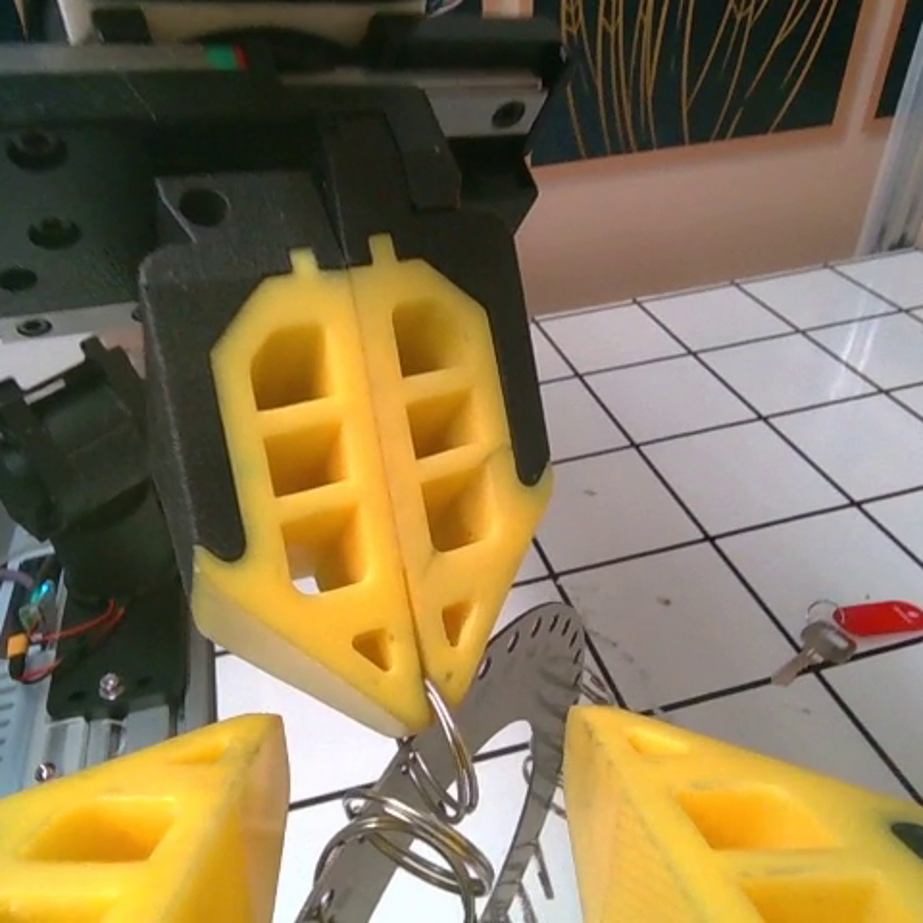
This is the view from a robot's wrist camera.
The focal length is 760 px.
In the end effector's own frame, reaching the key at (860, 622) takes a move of 9 in right, 7 in down and 10 in forward.
